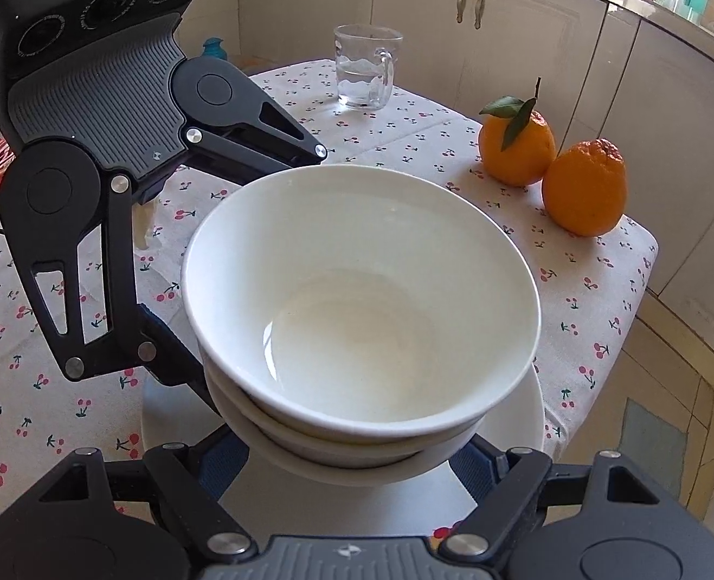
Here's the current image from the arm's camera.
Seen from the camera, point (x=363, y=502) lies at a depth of 16.1 cm.
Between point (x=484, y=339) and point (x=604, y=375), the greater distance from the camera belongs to point (x=604, y=375).
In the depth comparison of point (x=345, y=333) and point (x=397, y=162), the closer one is point (x=345, y=333).
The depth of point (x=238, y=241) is 12.4 cm.
